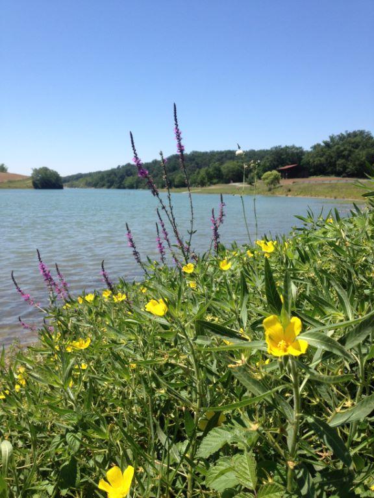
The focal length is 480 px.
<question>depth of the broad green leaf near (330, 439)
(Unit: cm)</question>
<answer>53.5</answer>
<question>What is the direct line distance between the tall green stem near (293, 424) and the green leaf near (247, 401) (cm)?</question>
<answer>9.2</answer>
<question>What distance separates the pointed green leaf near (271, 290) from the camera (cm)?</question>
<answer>53.6</answer>
